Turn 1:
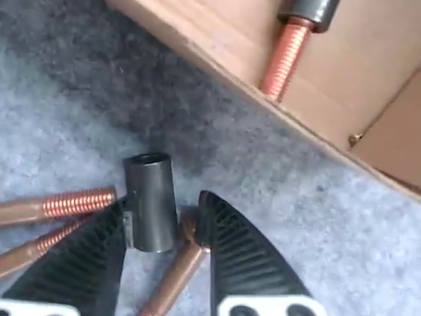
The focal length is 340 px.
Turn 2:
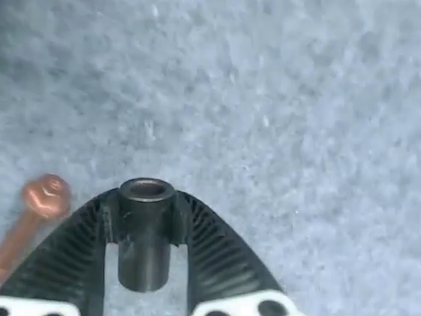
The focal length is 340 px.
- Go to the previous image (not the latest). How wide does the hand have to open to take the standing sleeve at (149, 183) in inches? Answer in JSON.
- {"estimate_in": 0.7}
